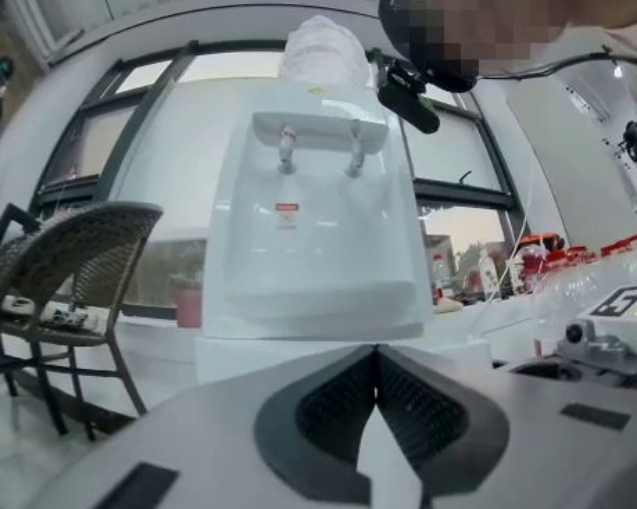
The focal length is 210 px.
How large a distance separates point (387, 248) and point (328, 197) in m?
0.121

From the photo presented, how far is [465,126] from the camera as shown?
1.228 meters

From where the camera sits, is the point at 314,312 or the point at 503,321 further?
the point at 503,321

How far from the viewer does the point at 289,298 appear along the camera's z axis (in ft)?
0.759

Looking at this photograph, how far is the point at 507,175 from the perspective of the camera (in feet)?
3.487

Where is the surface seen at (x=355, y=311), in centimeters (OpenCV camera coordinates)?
(4.3, 6.9, 24.4)

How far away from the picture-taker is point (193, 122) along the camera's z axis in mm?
1146

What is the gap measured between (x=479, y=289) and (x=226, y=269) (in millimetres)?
1227

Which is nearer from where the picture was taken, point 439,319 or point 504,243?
point 439,319

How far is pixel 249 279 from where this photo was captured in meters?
0.274

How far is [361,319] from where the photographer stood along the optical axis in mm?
248

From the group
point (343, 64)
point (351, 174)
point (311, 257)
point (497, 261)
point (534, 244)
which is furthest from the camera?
point (497, 261)

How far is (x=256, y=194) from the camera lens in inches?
12.17

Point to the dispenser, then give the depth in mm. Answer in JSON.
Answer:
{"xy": [317, 239], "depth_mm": 299}

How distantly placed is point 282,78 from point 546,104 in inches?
63.39

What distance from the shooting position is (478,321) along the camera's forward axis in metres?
0.547

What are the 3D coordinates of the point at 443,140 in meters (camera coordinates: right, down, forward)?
(0.830, -0.805, 1.163)

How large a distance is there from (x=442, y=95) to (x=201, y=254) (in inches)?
88.28
